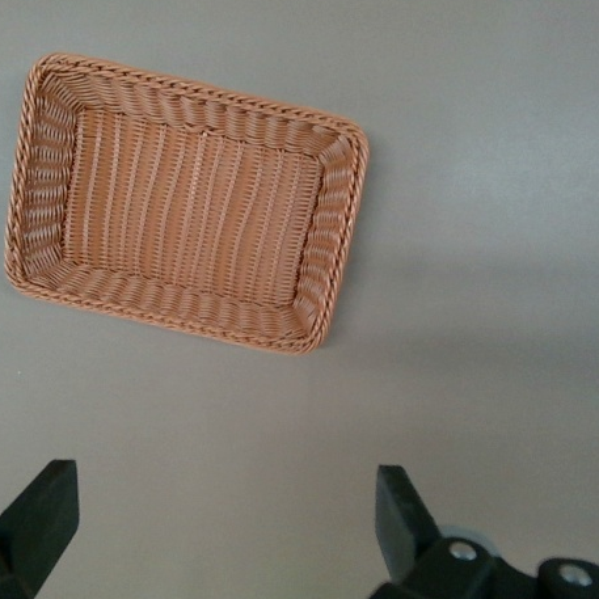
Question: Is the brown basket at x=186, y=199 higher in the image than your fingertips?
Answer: Yes

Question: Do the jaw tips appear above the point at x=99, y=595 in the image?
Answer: Yes

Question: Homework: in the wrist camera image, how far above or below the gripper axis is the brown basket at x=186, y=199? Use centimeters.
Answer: Up: 13.8 cm

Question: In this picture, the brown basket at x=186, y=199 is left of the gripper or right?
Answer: Left

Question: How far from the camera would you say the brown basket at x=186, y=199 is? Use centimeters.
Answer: 56.4 cm

